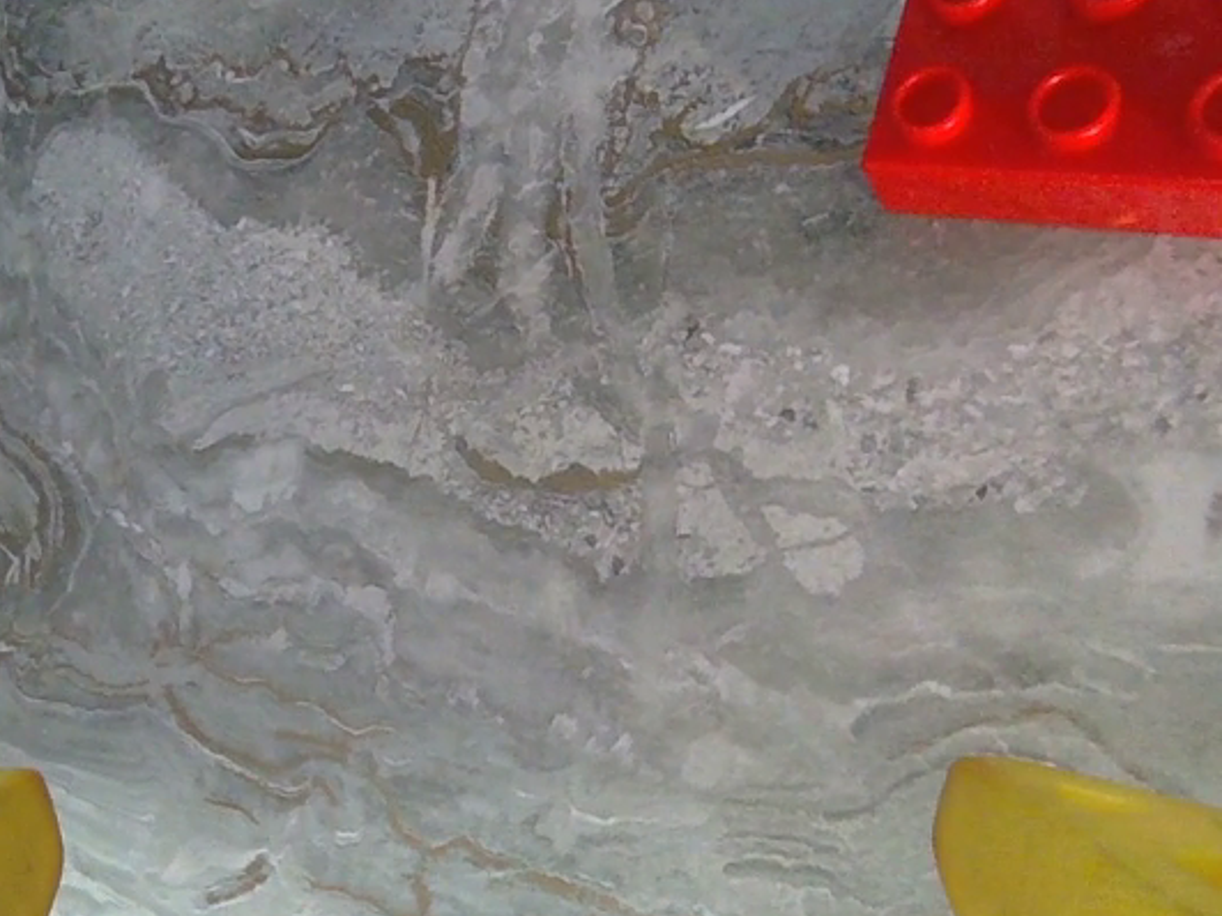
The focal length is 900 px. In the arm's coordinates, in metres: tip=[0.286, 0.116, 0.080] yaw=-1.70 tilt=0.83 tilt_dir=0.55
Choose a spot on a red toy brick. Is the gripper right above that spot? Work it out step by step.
Red toy brick: pixel (1052, 74)
Where the gripper would land: (722, 737)
Gap right in the picture ≈ 0.057 m
Gap up in the picture ≈ 0.084 m
Picture right, in the arm's axes = (cos(yaw), sin(yaw)) = (cos(-1.70), sin(-1.70)) = (-0.129, -0.992)
Picture up, in the arm's axes = (-sin(yaw), cos(yaw)) = (0.992, -0.129)
Move = gap right * picture right + gap up * picture up = 0.057 * (-0.129, -0.992) + 0.084 * (0.992, -0.129) = (0.076, -0.067) m
Target = tip + move = (0.286, 0.116) + (0.076, -0.067) = (0.362, 0.049) m
Length of the move = sqrt(0.076^2 + (-0.067)^2) = 0.101 m
Lined up (within 0.02 m)? 0.101 >= 0.02, so no
